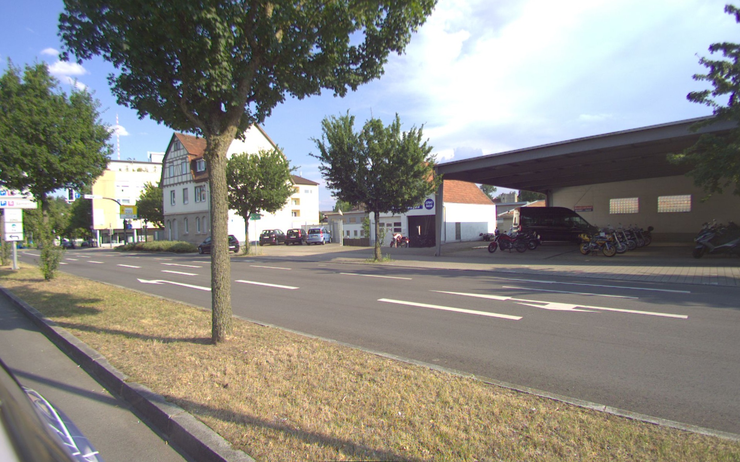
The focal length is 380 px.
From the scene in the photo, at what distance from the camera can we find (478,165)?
1919 centimetres

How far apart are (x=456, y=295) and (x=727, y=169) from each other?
870 centimetres

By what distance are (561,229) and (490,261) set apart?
39.7ft

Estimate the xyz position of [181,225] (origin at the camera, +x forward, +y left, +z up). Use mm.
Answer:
(40189, 19121, 491)

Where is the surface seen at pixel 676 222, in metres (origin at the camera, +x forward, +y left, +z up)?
(29.23, -23.71, 0.53)

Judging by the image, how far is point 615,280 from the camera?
11164 mm

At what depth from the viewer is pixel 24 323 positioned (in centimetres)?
672

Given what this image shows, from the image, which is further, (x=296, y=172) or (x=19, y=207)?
(x=296, y=172)

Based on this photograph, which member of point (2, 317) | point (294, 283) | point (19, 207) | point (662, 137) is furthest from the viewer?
point (19, 207)

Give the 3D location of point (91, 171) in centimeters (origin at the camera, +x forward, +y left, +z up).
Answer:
(1145, 812, 170)

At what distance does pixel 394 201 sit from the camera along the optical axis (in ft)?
61.5

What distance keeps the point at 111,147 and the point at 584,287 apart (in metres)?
14.9

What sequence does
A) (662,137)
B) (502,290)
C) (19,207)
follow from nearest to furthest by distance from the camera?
(502,290)
(662,137)
(19,207)

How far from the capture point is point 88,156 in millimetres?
11483

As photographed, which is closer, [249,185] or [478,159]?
[478,159]

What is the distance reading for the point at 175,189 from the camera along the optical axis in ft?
135

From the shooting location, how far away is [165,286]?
11647 mm

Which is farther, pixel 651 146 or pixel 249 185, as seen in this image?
pixel 249 185

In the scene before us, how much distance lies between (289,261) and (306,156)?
6.10m

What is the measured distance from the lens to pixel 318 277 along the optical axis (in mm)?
13373

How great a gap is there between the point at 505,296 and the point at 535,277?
4.10 m

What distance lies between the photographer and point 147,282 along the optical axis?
41.5 feet

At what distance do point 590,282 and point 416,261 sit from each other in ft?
28.9
